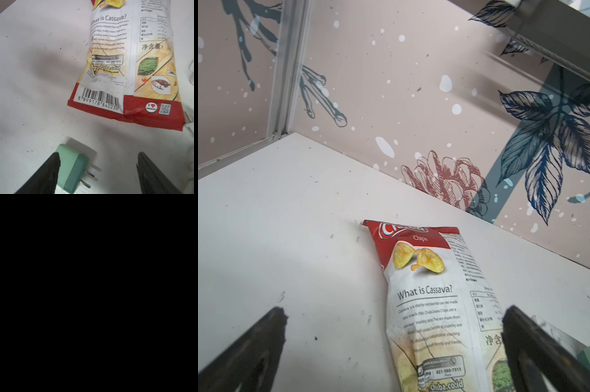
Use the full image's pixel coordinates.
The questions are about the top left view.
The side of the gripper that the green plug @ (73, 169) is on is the left.
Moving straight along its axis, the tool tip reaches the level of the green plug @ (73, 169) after 2 cm.
